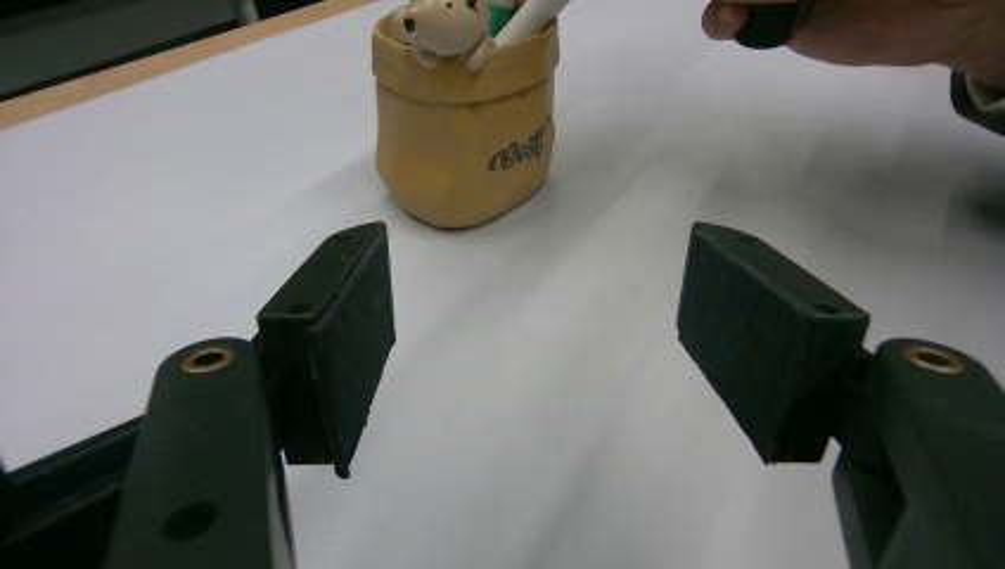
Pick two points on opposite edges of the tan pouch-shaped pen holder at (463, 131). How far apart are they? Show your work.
Actual size ≈ 7.6 cm
Opposite edges: (380, 121), (553, 126)
Size in the image = √((553 − 380)² + (126 − 121)²) = 173 px
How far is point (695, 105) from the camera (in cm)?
32.3
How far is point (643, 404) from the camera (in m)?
0.17
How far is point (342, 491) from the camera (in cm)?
15.3
